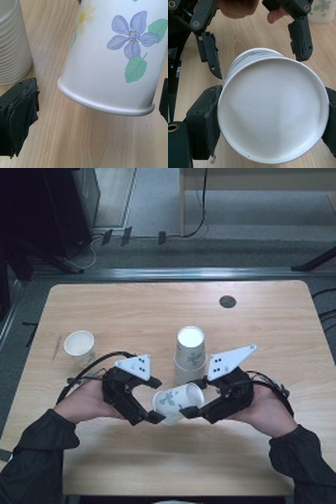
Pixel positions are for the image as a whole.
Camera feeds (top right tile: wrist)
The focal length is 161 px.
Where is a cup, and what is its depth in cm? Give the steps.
Pixel: (270, 113)
Opposite edges: (222, 91), (325, 126)
Apparent span = √((325 - 222)² + (126 - 91)²) = 109 px
Actual span ≈ 5.5 cm
Depth = focal length × actual span / apparent span = 161 × 5.5 / 109 = 8.1 cm
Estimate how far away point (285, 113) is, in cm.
8.1
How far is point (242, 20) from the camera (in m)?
0.395
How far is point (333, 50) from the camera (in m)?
0.284
